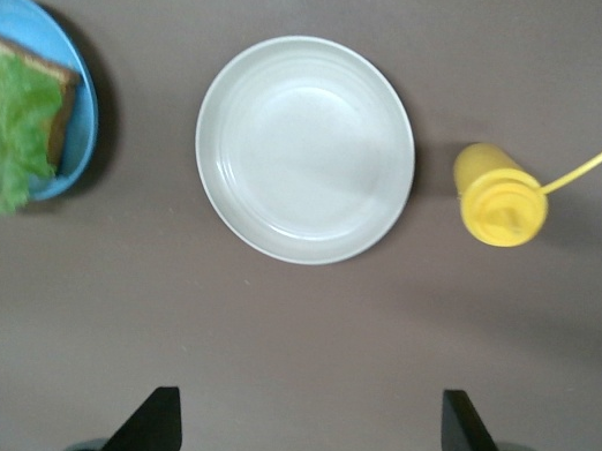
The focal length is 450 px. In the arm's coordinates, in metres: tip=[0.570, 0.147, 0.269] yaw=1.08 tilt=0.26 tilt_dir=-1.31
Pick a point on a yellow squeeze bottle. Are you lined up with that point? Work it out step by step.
Yellow squeeze bottle: at (502, 200)
Going straight down, the gripper lands at: (384, 222)
Error right in the image ~ 0.079 m
Error up in the image ~ 0.051 m
Image right, in the arm's axes = (cos(yaw), sin(yaw)) = (cos(1.08), sin(1.08)) = (0.471, 0.882)
Image up, in the arm's axes = (-sin(yaw), cos(yaw)) = (-0.882, 0.471)
Move = error right * image right + error up * image up = 0.079 * (0.471, 0.882) + 0.051 * (-0.882, 0.471) = (-0.008, 0.094) m
Target = tip + move = (0.570, 0.147) + (-0.008, 0.094) = (0.562, 0.241) m
Distance to move = sqrt((-0.008)**2 + 0.094**2) = 0.094 m
Lined up (within 0.02 m)? 0.094 >= 0.02, so no
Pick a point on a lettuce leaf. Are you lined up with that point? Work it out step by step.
Lettuce leaf: at (17, 99)
Going straight down, the gripper lands at: (384, 222)
Error right in the image ~ -0.343 m
Error up in the image ~ 0.110 m
Image right, in the arm's axes = (cos(yaw), sin(yaw)) = (cos(1.08), sin(1.08)) = (0.471, 0.882)
Image up, in the arm's axes = (-sin(yaw), cos(yaw)) = (-0.882, 0.471)
Move = error right * image right + error up * image up = -0.343 * (0.471, 0.882) + 0.110 * (-0.882, 0.471) = (-0.259, -0.251) m
Target = tip + move = (0.570, 0.147) + (-0.259, -0.251) = (0.311, -0.104) m
Distance to move = sqrt((-0.259)**2 + (-0.251)**2) = 0.361 m
Lined up (within 0.02 m)? 0.361 >= 0.02, so no
